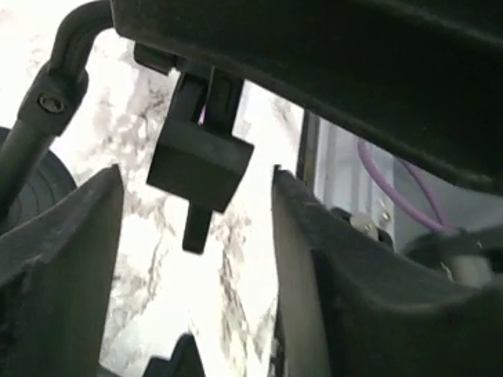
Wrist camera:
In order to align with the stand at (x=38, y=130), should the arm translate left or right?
left
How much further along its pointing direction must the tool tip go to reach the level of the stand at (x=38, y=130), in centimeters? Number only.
4.9
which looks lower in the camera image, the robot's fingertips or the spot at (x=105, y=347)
the spot at (x=105, y=347)
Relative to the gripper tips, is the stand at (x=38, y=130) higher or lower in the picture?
higher
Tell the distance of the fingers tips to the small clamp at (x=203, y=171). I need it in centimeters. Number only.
1.2
